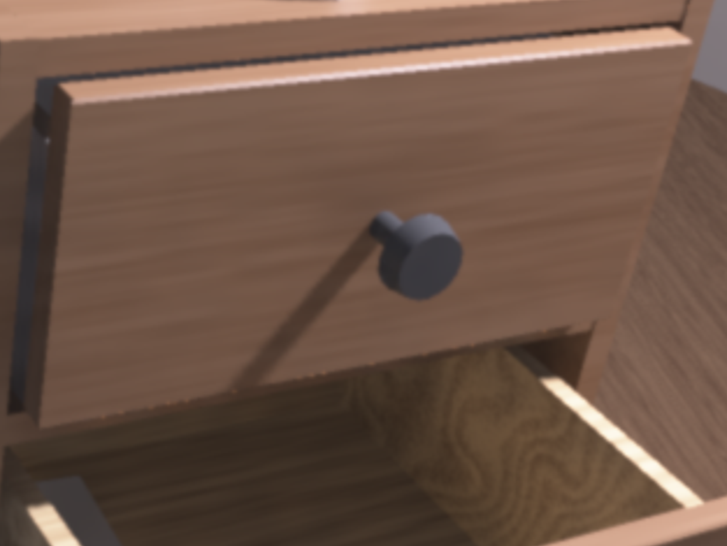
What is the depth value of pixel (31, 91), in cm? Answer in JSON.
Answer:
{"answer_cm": 47.3}
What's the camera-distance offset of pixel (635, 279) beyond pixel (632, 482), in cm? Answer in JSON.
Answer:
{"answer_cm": 225.0}
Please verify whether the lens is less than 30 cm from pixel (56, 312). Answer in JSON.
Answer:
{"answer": false}
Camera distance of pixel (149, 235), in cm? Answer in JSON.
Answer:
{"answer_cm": 50.7}
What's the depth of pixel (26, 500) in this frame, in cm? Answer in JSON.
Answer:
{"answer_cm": 54.7}
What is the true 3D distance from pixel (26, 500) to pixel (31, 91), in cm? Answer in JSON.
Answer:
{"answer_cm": 14.5}
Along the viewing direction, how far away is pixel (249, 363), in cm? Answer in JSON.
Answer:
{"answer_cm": 55.7}
